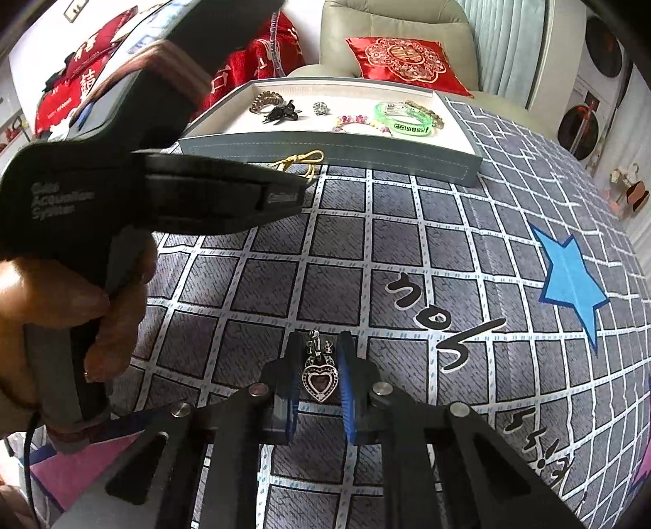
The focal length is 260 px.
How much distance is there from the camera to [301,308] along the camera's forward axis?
141mm

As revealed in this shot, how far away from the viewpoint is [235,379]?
117mm

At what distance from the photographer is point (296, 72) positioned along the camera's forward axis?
66.4 centimetres

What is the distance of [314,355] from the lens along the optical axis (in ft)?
0.392

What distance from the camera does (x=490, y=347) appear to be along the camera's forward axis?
124 mm

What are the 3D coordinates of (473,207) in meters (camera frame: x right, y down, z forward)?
(0.128, -0.050, 0.192)

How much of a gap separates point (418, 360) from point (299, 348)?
0.065 metres

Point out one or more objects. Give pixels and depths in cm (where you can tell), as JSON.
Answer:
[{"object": "blue star", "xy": [571, 279]}, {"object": "silver heart pendant", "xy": [320, 375], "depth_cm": 11.5}]

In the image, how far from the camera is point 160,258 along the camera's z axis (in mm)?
165

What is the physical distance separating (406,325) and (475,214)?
0.125m

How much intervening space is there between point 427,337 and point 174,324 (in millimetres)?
149

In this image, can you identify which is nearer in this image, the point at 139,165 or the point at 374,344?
the point at 139,165

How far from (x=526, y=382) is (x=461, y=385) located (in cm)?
5.1

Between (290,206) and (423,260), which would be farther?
(423,260)

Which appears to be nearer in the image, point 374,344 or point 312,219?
point 374,344

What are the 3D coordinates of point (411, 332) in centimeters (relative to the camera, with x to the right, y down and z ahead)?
(4.7, 3.7, 13.2)

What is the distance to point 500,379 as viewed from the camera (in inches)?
4.41

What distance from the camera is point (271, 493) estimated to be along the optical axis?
83 mm
